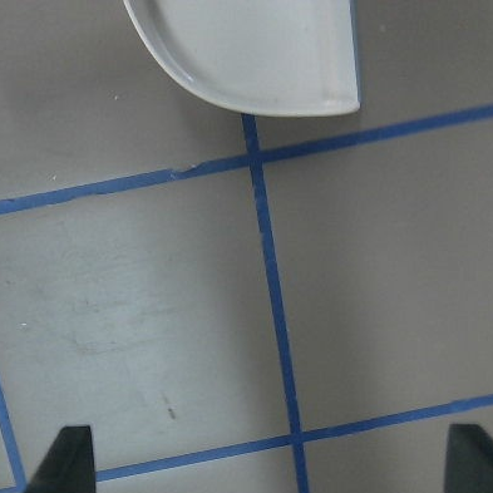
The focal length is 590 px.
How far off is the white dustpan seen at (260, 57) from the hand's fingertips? About 348 millimetres straight-line.
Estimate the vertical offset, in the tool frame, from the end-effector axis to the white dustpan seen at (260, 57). Shift 156 millimetres up.
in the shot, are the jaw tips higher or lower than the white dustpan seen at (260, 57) The jaw tips are lower in the shot.
